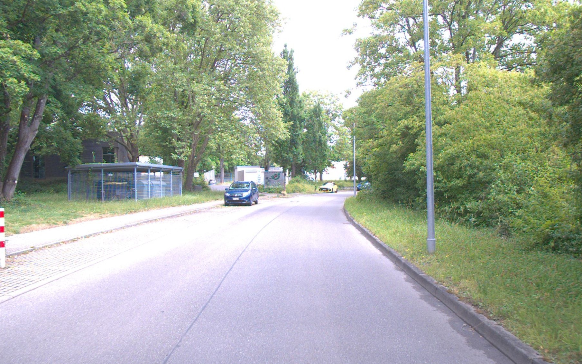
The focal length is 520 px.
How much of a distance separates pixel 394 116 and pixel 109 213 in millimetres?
12783

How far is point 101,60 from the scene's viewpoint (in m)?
21.2

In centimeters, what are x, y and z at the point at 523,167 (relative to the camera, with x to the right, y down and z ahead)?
(596, -37, 1320)

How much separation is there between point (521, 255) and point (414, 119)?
1098cm

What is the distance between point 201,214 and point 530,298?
68.8 ft

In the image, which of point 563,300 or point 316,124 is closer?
point 563,300

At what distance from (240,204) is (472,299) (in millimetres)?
27189

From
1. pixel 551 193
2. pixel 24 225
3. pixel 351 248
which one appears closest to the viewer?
pixel 551 193

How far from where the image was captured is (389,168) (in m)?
29.6

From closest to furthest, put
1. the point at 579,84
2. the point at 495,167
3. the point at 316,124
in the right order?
the point at 579,84
the point at 495,167
the point at 316,124

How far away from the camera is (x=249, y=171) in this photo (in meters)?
76.9

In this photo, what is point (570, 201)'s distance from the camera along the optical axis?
1012 cm

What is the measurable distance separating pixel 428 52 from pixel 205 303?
655 cm

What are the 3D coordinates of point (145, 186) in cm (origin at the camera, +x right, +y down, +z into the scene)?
(-935, 28, 3364)

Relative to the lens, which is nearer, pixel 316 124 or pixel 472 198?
pixel 472 198

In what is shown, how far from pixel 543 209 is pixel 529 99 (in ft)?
18.5

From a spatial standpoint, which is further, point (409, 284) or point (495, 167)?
point (495, 167)

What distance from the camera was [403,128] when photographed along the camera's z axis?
20202mm

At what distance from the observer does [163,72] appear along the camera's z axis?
41.1 metres

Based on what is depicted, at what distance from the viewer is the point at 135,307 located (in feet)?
21.6

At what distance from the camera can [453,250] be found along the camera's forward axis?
966 cm

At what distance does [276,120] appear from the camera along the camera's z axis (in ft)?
141

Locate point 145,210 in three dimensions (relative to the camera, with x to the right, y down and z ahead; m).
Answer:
(-7.39, 1.37, 26.43)
